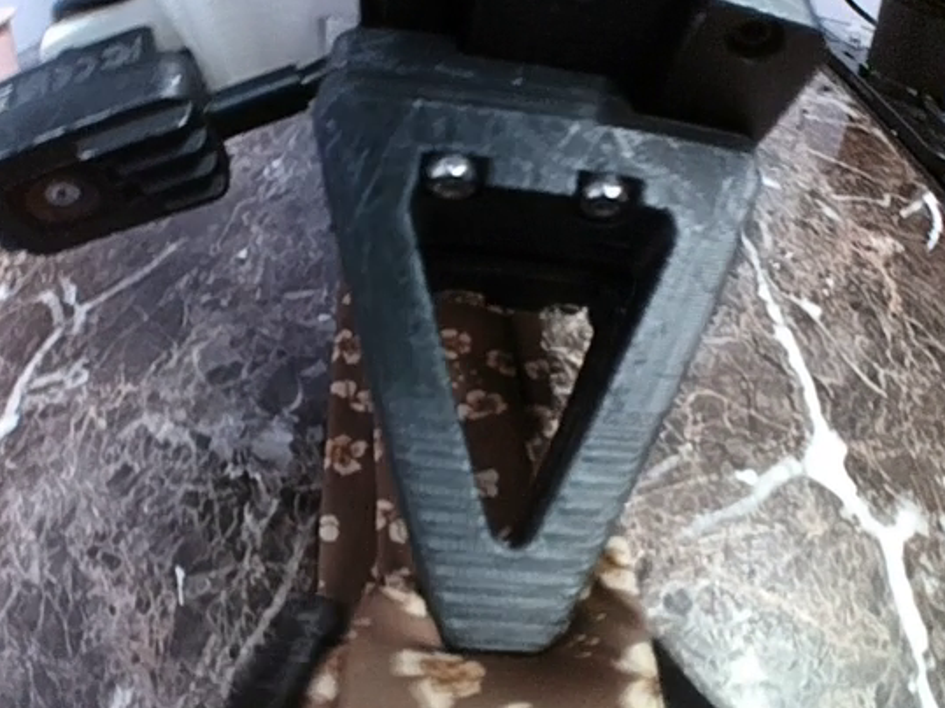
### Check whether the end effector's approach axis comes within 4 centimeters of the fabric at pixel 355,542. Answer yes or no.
Yes.

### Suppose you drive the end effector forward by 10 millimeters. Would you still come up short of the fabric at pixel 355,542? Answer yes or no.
Yes.

